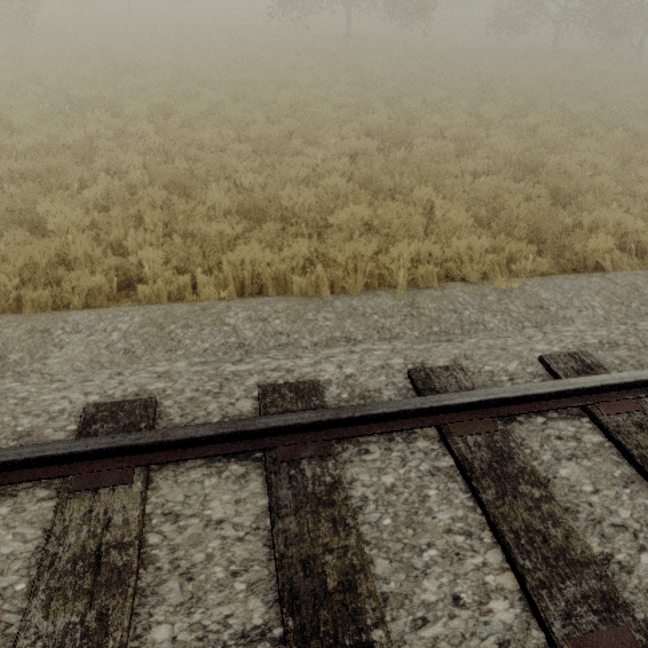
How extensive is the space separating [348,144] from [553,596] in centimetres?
877

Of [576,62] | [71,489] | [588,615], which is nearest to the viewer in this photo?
[588,615]

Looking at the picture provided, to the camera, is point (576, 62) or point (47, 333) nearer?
point (47, 333)

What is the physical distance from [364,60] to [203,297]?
838 inches

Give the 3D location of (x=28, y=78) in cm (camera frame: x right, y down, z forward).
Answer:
(-948, -790, 1283)

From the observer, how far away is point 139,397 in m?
3.19

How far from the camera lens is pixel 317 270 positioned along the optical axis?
4879mm

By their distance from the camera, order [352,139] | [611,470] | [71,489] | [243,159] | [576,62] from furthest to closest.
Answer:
[576,62] > [352,139] > [243,159] > [611,470] > [71,489]

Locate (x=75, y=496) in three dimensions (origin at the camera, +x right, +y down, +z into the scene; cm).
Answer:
(-145, 99, 253)

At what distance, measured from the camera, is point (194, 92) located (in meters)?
11.8

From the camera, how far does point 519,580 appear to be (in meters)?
2.43

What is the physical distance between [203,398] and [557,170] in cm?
899

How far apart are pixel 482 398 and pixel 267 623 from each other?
1920 mm

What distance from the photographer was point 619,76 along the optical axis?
21133mm

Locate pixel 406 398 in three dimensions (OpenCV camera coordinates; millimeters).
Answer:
(575, 511, 3068)

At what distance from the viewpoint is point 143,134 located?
9136 millimetres

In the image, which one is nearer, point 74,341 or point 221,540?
point 221,540

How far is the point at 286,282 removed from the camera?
5.10 meters

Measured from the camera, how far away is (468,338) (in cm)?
413

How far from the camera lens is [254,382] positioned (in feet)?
11.1

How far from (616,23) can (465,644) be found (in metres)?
34.0

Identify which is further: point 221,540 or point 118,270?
point 118,270

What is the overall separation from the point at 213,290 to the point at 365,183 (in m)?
4.31
